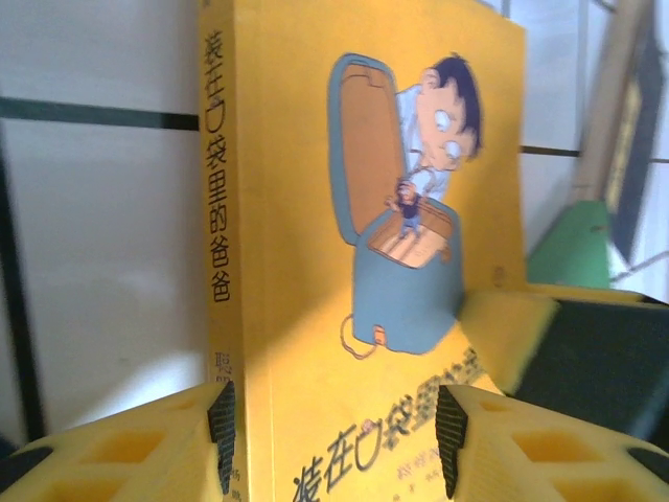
**Question:** Compared with the yellow picture book located at (303, 208), is point (540, 109) closer to the camera?
**Answer:** No.

**Question:** distance camera point (159, 47)
**Answer:** 0.095m.

**Question:** How much distance separates the camera from point (296, 304)?
**Answer:** 0.107m.

